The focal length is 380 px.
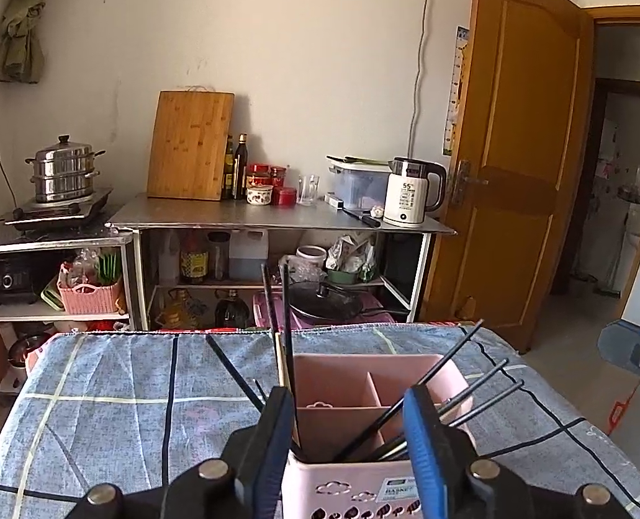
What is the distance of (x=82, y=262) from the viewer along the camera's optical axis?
3.573 ft

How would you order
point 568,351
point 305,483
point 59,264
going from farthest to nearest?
point 568,351 → point 59,264 → point 305,483

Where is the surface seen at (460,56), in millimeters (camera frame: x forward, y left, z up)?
(1577, -652, 1006)

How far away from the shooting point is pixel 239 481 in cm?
7.2

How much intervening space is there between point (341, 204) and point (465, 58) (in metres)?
0.79

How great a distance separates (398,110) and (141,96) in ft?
3.60

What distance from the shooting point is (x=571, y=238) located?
281.6 cm

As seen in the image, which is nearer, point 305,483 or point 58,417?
point 305,483

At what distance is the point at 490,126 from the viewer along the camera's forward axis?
135.5cm

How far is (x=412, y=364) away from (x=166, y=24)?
1566 millimetres

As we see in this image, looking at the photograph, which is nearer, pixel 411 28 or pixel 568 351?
pixel 411 28

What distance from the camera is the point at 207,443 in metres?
0.35

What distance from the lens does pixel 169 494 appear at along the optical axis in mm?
63

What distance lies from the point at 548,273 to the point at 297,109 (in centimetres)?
145.7

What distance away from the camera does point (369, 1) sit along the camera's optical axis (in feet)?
4.58

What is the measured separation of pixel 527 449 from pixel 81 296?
122.5 cm

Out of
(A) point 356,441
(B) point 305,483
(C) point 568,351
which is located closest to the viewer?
(B) point 305,483

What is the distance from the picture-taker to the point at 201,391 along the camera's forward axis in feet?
1.43

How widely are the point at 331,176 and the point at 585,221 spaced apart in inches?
103.70

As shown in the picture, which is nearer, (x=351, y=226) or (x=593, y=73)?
(x=351, y=226)

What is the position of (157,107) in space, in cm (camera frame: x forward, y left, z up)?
(134.6, 65.1, 61.7)

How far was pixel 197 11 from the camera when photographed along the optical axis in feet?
4.11

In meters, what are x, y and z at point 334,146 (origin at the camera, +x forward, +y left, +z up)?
(1.585, -0.056, 0.486)
